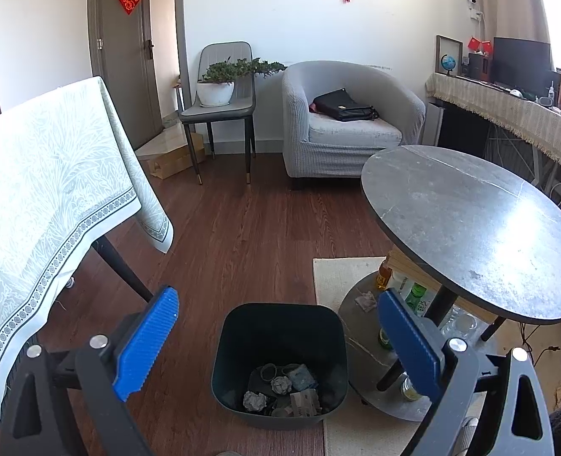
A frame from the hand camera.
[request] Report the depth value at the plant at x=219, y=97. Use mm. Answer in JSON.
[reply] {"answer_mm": 1289}
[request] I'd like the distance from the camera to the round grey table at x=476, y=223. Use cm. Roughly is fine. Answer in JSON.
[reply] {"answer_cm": 28}
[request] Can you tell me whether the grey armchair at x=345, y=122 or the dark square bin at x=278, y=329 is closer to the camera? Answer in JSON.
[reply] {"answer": "dark square bin"}
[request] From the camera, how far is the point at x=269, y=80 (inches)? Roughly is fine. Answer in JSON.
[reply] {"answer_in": 59}
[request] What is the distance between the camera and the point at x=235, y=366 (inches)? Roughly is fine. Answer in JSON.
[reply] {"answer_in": 20}
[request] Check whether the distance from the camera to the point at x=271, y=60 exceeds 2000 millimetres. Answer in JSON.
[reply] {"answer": false}
